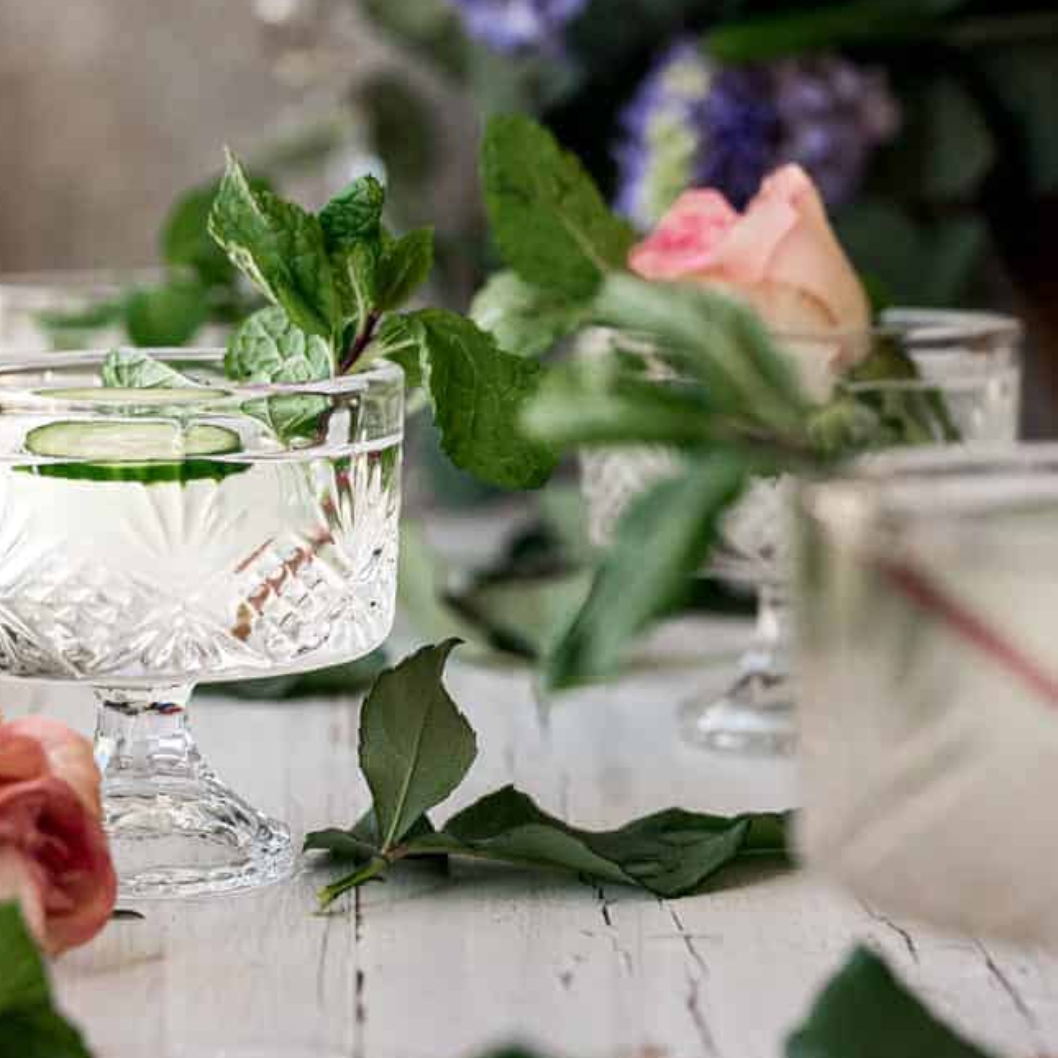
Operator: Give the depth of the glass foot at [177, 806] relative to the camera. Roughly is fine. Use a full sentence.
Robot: The picture puts the glass foot at [177, 806] at a depth of 0.69 m.
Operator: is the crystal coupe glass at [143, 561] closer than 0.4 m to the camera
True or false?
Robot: False
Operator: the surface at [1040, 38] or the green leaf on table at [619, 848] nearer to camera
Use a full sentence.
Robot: Weighing the surface at [1040, 38] against the green leaf on table at [619, 848] for camera distance, the nearer is the green leaf on table at [619, 848].
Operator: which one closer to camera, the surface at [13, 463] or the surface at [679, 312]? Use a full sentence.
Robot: Between the surface at [679, 312] and the surface at [13, 463], the nearer to the camera turns out to be the surface at [679, 312].
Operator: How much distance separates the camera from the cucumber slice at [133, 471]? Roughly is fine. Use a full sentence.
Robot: The depth of the cucumber slice at [133, 471] is 0.63 m.
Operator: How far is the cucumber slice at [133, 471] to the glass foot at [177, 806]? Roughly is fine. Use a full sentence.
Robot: The straight-line distance between the cucumber slice at [133, 471] and the glass foot at [177, 806] is 0.09 m.
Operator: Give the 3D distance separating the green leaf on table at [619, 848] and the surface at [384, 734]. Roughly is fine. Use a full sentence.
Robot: The surface at [384, 734] lies at a distance from the green leaf on table at [619, 848] of about 0.05 m.
